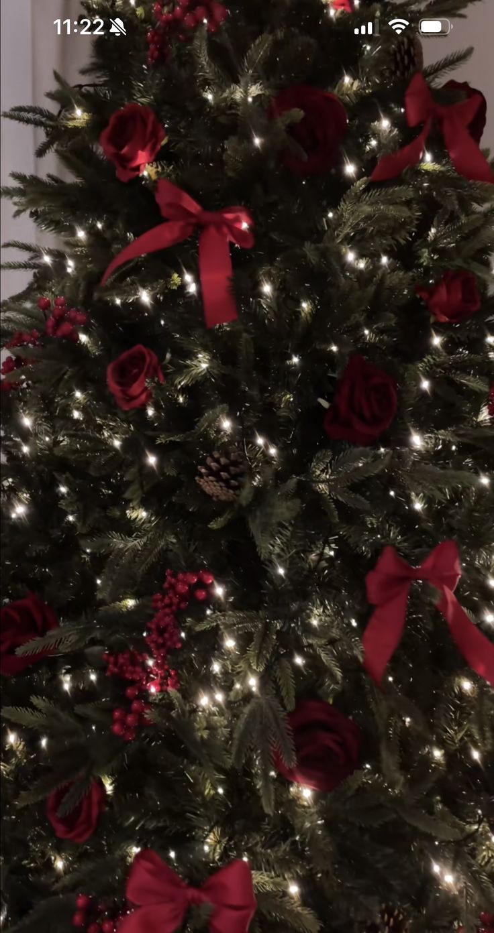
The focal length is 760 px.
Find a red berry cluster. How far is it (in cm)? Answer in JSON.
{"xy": [159, 645], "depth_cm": 93.1}
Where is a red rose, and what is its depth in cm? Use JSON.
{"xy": [321, 745], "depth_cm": 86.6}
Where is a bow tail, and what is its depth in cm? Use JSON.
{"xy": [216, 277], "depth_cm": 91.7}
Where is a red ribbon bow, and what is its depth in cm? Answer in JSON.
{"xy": [207, 245], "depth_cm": 93.2}
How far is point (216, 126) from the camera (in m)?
1.003
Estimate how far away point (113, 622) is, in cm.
95.8
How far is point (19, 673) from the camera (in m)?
1.047
